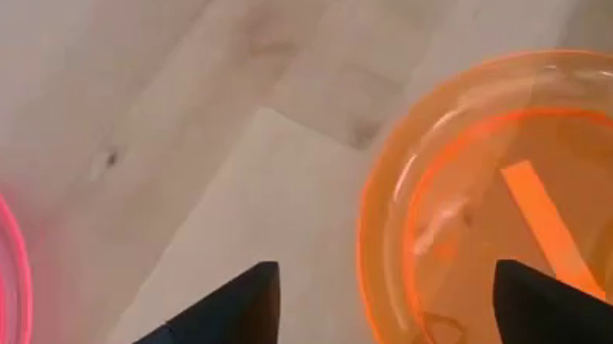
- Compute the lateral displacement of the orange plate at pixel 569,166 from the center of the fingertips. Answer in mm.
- Right: 75 millimetres.
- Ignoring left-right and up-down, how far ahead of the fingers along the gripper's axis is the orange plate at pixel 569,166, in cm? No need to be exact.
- 8 centimetres.
